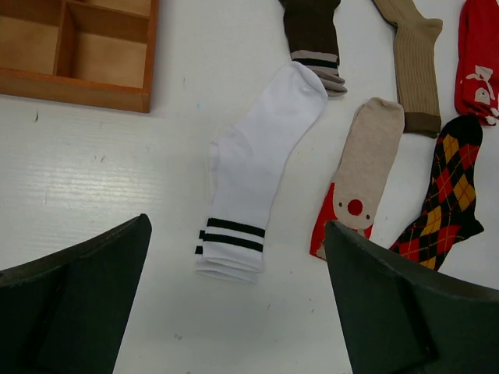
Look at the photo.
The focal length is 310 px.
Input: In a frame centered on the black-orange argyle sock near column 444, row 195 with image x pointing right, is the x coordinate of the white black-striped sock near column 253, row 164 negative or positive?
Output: Negative.
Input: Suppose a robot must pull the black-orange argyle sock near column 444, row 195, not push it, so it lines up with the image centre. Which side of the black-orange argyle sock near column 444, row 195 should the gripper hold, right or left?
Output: Left.
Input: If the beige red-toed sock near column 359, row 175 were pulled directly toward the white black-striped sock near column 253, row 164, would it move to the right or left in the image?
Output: Left.
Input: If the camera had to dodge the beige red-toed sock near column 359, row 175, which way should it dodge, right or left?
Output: Left.
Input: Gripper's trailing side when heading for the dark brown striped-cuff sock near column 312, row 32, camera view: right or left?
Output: Left.
